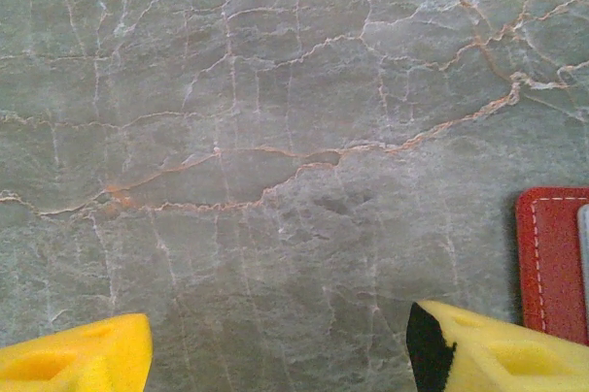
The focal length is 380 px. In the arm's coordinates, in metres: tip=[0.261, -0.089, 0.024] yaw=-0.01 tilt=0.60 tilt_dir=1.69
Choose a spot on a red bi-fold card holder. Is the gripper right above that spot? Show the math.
Red bi-fold card holder: at (546, 210)
Going straight down, the gripper lands at: (283, 310)
Error right in the picture ≈ 0.070 m
Error up in the picture ≈ 0.027 m
Picture right, in the arm's axes = (cos(yaw), sin(yaw)) = (cos(-0.01), sin(-0.01)) = (1.000, -0.010)
Picture up, in the arm's axes = (-sin(yaw), cos(yaw)) = (0.010, 1.000)
Move = error right × picture right + error up × picture up = 0.070 × (1.000, -0.010) + 0.027 × (0.010, 1.000) = (0.070, 0.026) m
Goal = tip + move = (0.261, -0.089) + (0.070, 0.026) = (0.331, -0.063) m
Length of the move = √(0.070² + 0.026²) = 0.075 m
Lined up (within 0.02 m)? 0.075 ≥ 0.02, so no
